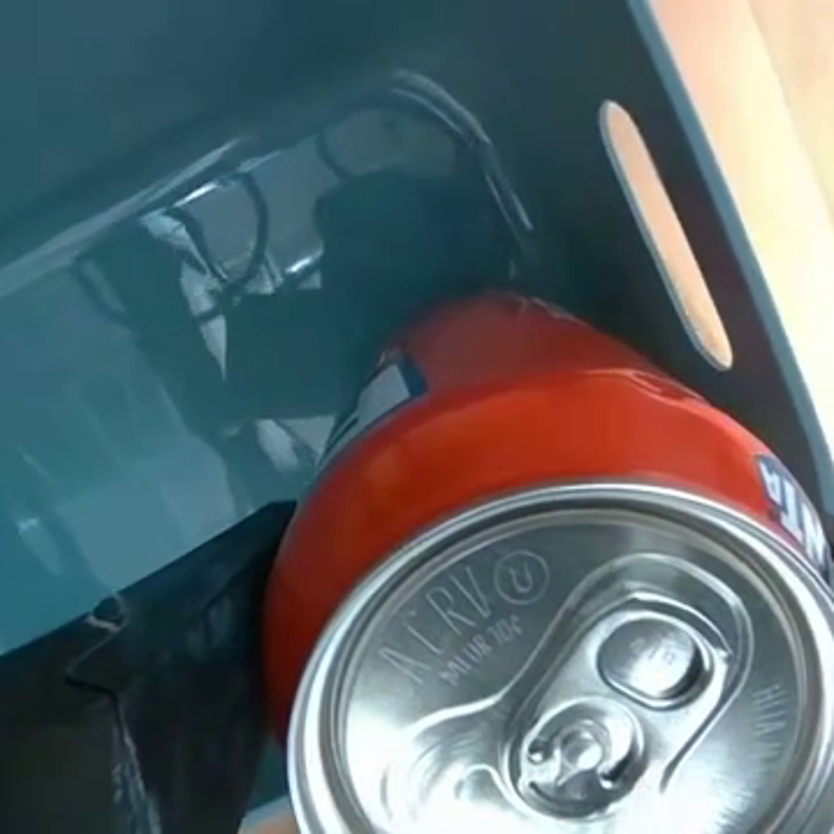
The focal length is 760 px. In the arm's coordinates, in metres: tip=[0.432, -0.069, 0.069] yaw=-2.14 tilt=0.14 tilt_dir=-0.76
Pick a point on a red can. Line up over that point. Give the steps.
Red can: pixel (515, 404)
Spot straight below the gripper: (553, 543)
Error right in the image ≈ -0.008 m
Error up in the image ≈ 0.026 m
Image right, in the arm's axes = (cos(yaw), sin(yaw)) = (cos(-2.14), sin(-2.14)) = (-0.539, -0.842)
Image up, in the arm's axes = (-sin(yaw), cos(yaw)) = (0.842, -0.539)
Move = error right × image right + error up × image up = -0.008 × (-0.539, -0.842) + 0.026 × (0.842, -0.539) = (0.026, -0.007) m
Target = tip + move = (0.432, -0.069) + (0.026, -0.007) = (0.458, -0.076) m
Distance to move = √(0.026² + (-0.007)²) = 0.027 m
Lined up already (within 0.02 m)? 0.027 ≥ 0.02, so no
